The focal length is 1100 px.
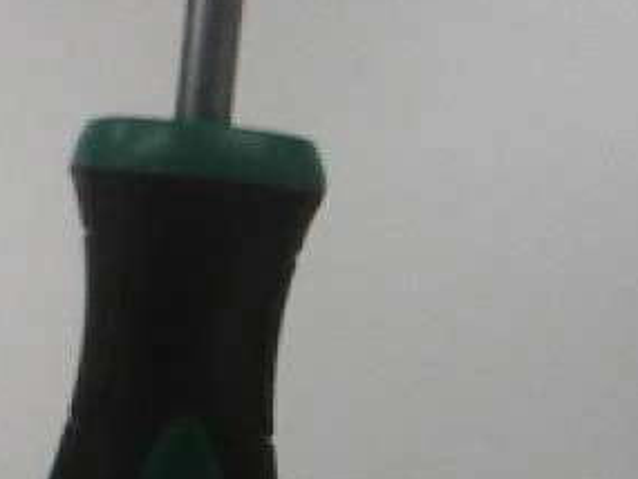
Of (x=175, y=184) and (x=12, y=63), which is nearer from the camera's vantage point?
(x=175, y=184)

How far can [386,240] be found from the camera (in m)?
0.37

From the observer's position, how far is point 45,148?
1.183 feet

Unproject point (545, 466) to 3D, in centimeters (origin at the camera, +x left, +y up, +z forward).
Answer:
(-6.9, -7.0, 35.4)

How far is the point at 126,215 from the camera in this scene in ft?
0.32

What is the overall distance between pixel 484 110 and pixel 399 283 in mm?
69

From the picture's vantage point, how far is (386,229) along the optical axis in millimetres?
372

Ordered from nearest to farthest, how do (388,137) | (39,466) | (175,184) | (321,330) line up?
(175,184)
(39,466)
(321,330)
(388,137)

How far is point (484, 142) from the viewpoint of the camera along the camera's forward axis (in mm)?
388

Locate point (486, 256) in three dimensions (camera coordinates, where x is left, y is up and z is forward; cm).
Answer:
(-5.4, -0.6, 37.4)

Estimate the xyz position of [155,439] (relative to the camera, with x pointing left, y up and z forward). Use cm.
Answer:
(1.4, -1.8, 9.7)

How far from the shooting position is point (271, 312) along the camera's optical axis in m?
0.10

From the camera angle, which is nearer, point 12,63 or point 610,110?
point 12,63

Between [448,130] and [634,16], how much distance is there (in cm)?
8.1

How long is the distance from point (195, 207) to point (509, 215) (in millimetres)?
292

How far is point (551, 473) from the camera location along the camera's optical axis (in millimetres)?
353

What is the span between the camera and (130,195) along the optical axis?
9.7 centimetres

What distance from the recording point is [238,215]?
0.10 metres

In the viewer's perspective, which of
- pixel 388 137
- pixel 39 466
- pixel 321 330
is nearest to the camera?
pixel 39 466

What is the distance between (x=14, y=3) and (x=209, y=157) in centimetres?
30.3

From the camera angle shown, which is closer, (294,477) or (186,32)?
(186,32)

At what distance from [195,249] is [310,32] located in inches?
11.91
